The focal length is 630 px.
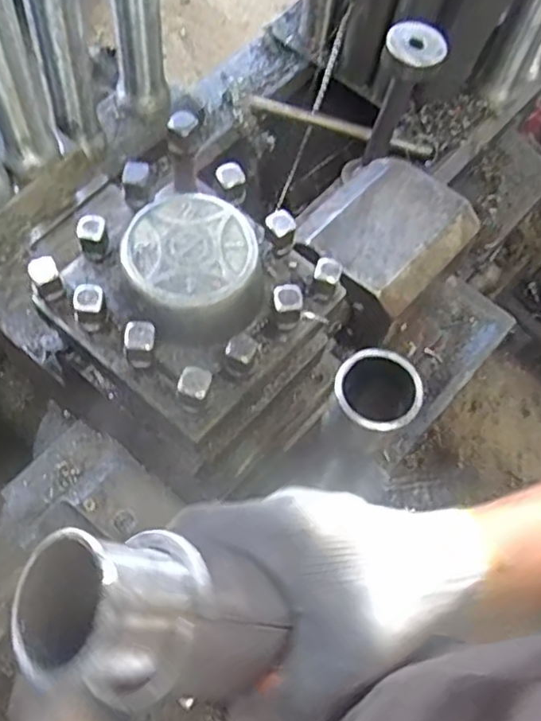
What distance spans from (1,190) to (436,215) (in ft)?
1.286

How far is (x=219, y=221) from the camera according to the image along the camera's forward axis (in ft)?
1.310

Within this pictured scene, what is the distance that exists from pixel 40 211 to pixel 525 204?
636mm

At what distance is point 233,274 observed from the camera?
383 mm

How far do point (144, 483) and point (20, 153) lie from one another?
32.3cm

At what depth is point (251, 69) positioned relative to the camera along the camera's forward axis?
82.1cm

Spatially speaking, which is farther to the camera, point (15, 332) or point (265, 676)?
point (15, 332)

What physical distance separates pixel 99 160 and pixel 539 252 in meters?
0.789

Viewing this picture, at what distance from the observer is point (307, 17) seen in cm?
80.4

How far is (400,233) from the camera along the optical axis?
22.38 inches

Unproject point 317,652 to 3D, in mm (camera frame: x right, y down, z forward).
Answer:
(19, 118, 243)

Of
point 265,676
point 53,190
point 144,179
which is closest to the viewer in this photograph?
point 265,676

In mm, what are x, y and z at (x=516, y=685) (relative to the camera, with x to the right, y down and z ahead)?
(126, 167, 313)

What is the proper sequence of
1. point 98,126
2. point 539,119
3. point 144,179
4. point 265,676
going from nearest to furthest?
point 265,676
point 144,179
point 98,126
point 539,119

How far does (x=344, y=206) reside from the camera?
57.1 cm

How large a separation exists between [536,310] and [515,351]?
0.421 ft

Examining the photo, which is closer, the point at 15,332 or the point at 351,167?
the point at 15,332

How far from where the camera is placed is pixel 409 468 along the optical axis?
1.480 m

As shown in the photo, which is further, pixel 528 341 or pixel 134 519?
pixel 528 341

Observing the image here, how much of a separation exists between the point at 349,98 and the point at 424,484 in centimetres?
92.4

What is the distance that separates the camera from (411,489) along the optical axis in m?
1.464

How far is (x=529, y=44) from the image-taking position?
2.556 ft

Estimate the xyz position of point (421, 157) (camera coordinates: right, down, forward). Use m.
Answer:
(0.171, -0.228, 0.781)
